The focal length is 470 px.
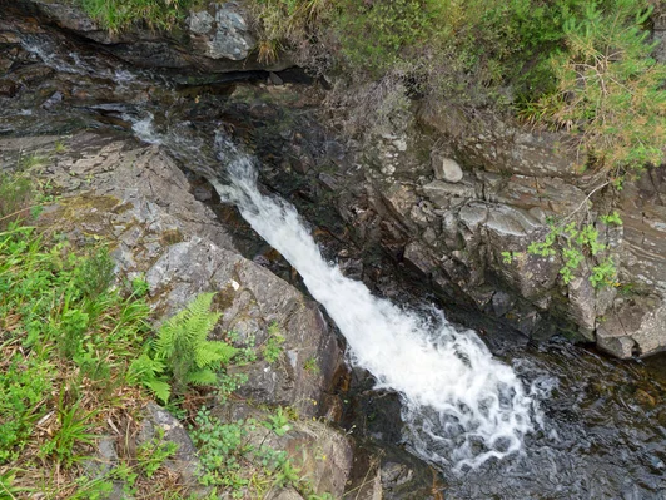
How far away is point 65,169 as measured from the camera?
215 inches

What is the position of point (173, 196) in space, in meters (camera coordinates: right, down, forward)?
(-1.90, -0.64, 5.59)

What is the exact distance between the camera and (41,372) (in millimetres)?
3400

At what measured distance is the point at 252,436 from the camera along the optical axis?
3.86 metres

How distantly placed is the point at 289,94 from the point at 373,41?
5.48 feet

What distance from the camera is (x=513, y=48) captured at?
17.7ft

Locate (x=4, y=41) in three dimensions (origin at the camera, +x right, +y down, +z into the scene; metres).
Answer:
(-4.69, -2.97, 6.72)

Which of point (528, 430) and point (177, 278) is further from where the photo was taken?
point (528, 430)

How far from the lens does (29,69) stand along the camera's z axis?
22.3ft

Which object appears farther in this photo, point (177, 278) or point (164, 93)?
point (164, 93)

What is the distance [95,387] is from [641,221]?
20.4 ft

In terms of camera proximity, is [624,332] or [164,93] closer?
[624,332]

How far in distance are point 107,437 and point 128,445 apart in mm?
158

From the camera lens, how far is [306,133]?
6628 mm

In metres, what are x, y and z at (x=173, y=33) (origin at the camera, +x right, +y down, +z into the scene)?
(-2.23, -3.02, 6.54)

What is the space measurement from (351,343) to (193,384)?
2517mm

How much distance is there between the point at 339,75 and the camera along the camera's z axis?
250 inches

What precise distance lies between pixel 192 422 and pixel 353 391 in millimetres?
2236

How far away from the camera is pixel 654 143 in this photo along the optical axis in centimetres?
513

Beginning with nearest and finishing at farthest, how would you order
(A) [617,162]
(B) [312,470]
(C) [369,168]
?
(B) [312,470]
(A) [617,162]
(C) [369,168]

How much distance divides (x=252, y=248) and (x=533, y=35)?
415 cm

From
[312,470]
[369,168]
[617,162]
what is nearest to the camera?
[312,470]

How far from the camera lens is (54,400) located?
133 inches
